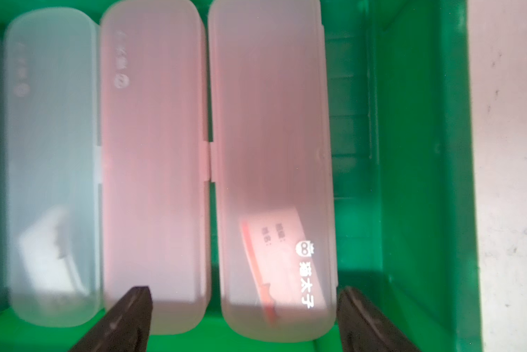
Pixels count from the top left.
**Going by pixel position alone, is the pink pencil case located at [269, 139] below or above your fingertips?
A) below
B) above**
B

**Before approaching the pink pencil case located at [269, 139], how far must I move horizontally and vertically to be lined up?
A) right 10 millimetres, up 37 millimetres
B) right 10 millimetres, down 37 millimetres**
A

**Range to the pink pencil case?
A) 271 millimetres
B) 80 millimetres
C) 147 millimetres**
C

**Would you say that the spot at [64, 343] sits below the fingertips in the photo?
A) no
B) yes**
B

